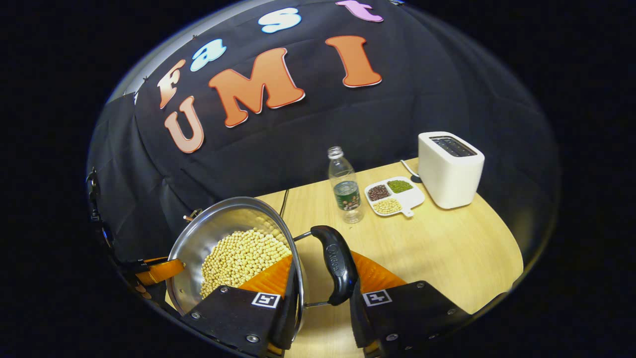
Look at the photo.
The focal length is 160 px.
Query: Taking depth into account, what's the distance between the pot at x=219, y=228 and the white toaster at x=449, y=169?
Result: 0.469 meters
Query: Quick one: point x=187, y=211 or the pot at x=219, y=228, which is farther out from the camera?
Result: point x=187, y=211
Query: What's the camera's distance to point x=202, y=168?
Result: 0.637 meters
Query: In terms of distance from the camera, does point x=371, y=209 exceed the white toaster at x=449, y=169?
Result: yes
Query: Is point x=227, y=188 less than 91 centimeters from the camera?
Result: yes
